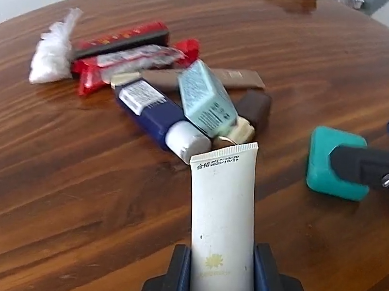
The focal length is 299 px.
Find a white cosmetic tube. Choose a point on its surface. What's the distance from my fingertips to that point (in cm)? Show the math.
Where the fingertips would meet: pixel (217, 255), depth: about 13.1 cm
White cosmetic tube: pixel (222, 230), depth: about 10.9 cm
Ahead = object depth - fingertip depth = 10.9 - 13.1 = -2.2 cm
Right of the fingertips: about 0.2 cm
Down from the fingertips: about -1.5 cm
Straight-line distance = sqrt(ahead^2 + right^2 + down^2) = sqrt((-2.2)^2 + 0.2^2 + (-1.5)^2) = 2.7 cm
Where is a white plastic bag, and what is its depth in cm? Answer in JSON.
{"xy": [51, 58], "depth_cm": 23.4}
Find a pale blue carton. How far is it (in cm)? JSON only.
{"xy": [206, 104], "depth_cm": 17.2}
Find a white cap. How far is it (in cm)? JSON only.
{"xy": [188, 141], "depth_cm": 17.4}
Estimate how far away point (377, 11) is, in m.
1.097
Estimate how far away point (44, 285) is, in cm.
13.0
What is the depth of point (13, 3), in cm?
117.6
